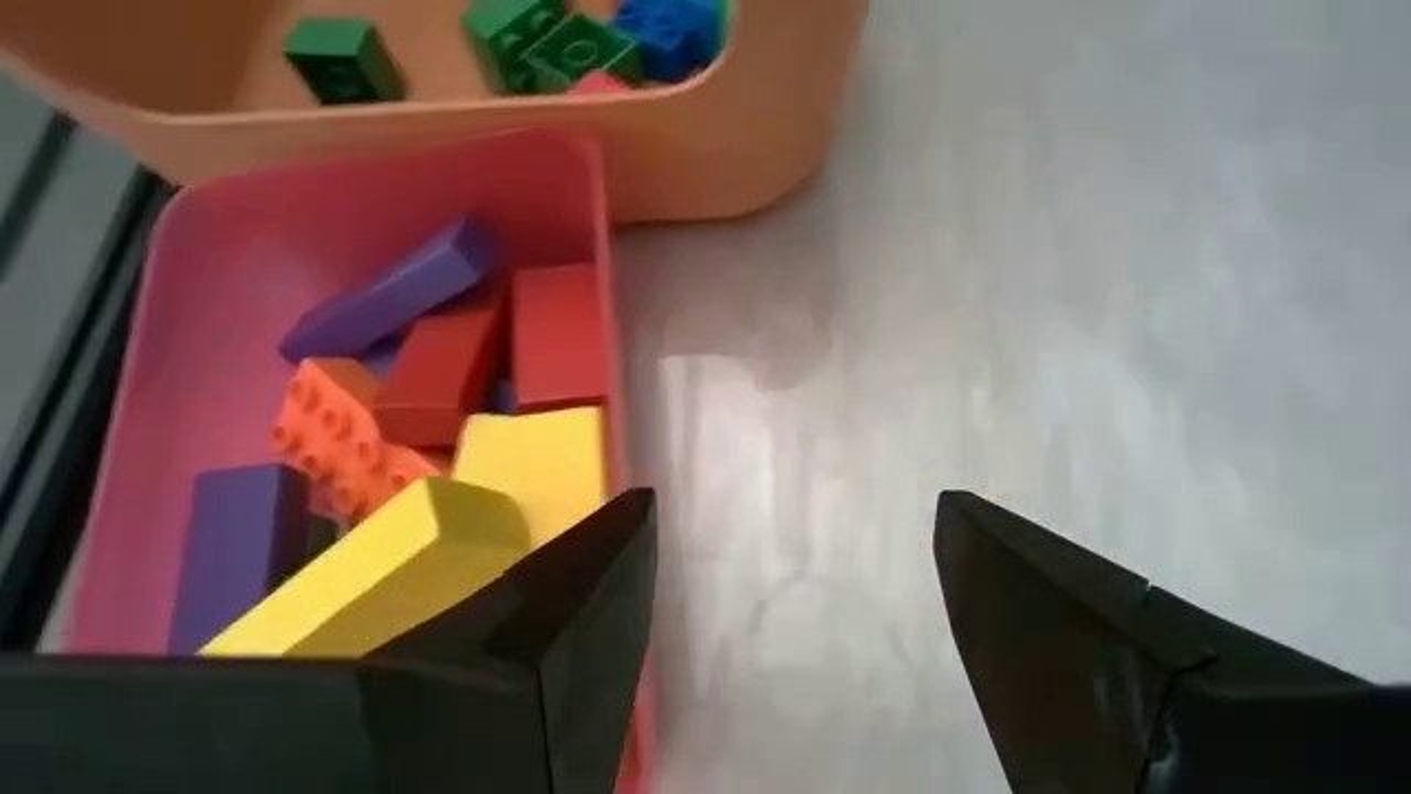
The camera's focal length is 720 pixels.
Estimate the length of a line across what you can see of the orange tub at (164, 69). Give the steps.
Actual size ≈ 22.6 cm
Edge pixels: (69, 110), (836, 110)
Apparent size = 836 − 69 = 767 px
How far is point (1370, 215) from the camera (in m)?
0.251
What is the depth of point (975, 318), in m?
0.245
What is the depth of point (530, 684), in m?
0.059
